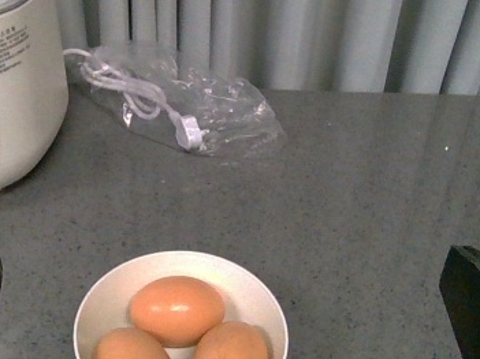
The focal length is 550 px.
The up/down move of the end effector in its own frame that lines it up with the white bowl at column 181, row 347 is 7.8 inches down.
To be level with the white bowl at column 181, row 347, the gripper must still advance 5.5 inches.
